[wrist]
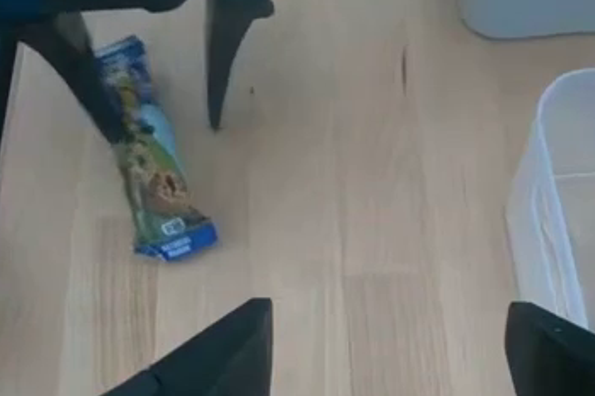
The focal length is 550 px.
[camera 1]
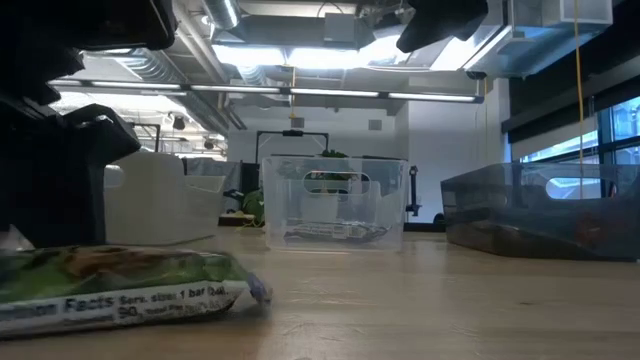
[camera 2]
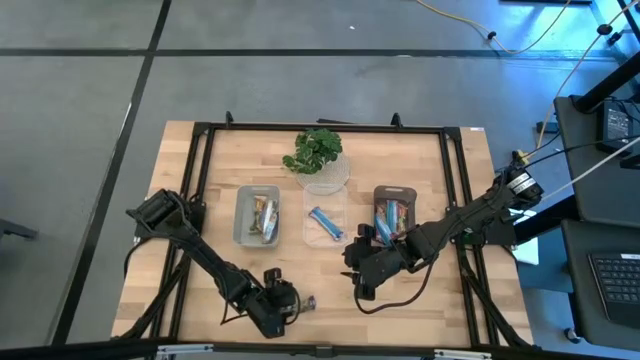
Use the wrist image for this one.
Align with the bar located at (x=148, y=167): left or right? The answer is left.
